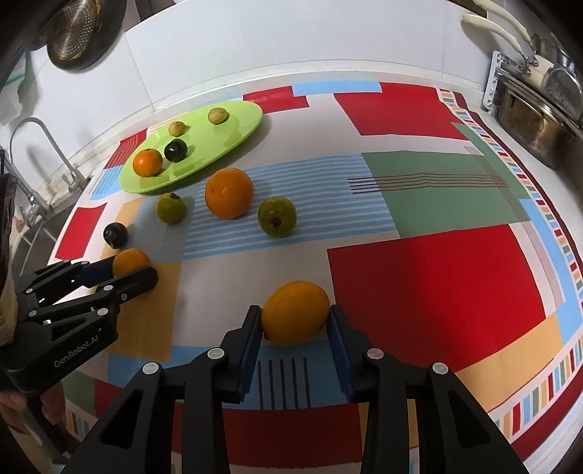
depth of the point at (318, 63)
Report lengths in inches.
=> 11.2 inches.
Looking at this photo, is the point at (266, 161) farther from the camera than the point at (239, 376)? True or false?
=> True.
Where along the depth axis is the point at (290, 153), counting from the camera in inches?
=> 8.6 inches.
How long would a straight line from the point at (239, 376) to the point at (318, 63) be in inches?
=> 16.9 inches.
